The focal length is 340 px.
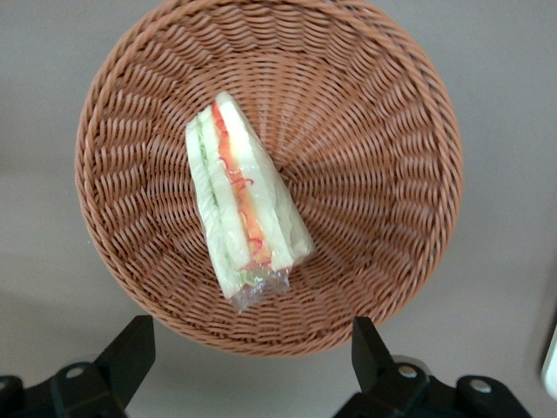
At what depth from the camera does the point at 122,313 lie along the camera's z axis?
0.357m

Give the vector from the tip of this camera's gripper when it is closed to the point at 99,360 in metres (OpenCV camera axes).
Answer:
(-0.049, -0.003, -0.050)

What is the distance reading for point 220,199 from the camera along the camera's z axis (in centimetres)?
21.8

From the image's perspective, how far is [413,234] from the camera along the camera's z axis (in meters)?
0.272

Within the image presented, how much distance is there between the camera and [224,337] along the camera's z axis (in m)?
0.299

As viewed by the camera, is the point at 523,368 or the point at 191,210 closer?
the point at 191,210

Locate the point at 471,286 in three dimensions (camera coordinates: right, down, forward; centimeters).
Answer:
(18.7, 7.1, 32.9)

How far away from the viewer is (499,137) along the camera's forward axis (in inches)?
11.33

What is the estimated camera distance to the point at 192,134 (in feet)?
0.843

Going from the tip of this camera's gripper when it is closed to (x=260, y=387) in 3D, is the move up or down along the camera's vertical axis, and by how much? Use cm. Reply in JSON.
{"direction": "down", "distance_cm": 14.3}

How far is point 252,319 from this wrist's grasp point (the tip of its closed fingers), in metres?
0.158

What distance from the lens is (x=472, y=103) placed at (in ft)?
0.922

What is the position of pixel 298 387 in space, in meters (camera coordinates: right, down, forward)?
(0.020, 0.193, 0.374)

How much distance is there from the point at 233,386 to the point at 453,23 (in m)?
0.409

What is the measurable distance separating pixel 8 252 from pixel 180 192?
0.202 metres

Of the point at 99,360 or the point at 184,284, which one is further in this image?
the point at 184,284

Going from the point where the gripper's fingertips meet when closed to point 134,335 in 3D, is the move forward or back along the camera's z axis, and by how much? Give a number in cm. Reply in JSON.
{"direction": "back", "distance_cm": 3.5}

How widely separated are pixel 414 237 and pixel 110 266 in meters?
0.252

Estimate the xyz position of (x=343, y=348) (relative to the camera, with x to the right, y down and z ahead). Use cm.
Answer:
(6.6, 14.3, 35.7)

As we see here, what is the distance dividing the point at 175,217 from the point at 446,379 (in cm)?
33.1

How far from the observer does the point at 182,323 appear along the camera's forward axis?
0.963 feet

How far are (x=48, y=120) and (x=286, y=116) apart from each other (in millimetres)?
216

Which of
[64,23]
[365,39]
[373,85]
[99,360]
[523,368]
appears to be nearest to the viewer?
[99,360]

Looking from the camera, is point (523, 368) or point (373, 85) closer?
point (373, 85)

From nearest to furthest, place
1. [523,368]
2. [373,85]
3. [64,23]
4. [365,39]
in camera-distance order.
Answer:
[365,39]
[373,85]
[64,23]
[523,368]

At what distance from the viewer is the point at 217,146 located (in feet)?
0.780
